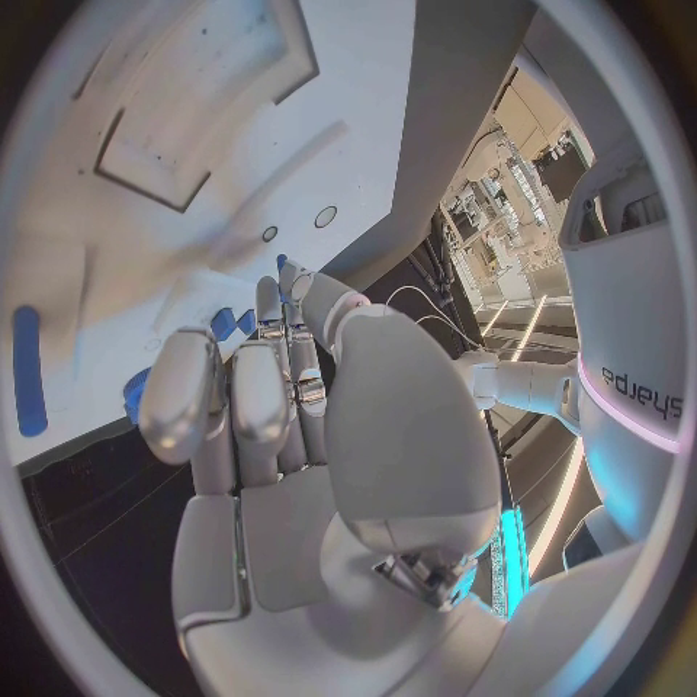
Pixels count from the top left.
Input: how far is the point at (307,185) from the point at (230,251) in real life
Roughly is fine. Say it as you would aloud.
Output: six centimetres
Input: Is the point at (230,251) set back farther from the camera than the point at (211,214)?
Output: yep
Input: how far is the point at (176,244) from the point at (312,182) in real life
Roughly is fine. Say it as you would aloud.
Output: nine centimetres
Input: Depth reading at the point at (176,244)? Roughly is fine. Say it as you would aloud.
Output: eight centimetres
